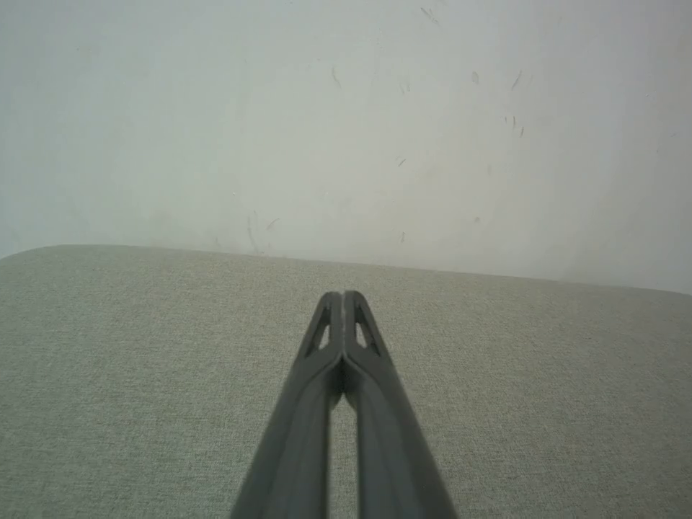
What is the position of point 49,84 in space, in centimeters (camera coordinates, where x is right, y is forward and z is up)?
(-42.0, 48.4, 24.7)

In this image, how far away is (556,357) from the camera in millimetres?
300

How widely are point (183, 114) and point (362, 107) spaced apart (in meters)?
0.260

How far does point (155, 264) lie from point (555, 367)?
16.16 inches

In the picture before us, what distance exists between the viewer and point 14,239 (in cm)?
61.0

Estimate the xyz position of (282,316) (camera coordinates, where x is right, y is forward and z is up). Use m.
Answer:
(-0.059, 0.328, -0.052)

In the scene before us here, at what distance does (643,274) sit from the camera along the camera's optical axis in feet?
2.079

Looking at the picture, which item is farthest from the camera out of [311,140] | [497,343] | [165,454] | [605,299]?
[311,140]

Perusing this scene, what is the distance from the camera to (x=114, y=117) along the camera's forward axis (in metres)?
0.509

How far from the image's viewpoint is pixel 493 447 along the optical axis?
22.6 centimetres

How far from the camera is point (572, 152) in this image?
1.734 feet

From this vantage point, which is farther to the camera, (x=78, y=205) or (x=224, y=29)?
(x=78, y=205)

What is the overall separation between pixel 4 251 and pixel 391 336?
2.372ft

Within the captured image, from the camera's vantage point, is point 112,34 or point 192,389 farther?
point 112,34

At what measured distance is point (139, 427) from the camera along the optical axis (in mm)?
224

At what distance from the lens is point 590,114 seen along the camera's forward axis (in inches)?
19.71

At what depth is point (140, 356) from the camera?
273 mm

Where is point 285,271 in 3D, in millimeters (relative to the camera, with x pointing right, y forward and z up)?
(-69, 403, -13)

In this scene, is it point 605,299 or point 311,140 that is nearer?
point 605,299

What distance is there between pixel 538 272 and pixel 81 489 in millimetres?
673

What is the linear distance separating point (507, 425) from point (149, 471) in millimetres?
226

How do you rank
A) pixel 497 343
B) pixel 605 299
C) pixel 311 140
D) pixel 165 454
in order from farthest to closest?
pixel 311 140
pixel 605 299
pixel 497 343
pixel 165 454

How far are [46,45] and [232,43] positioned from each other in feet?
0.834
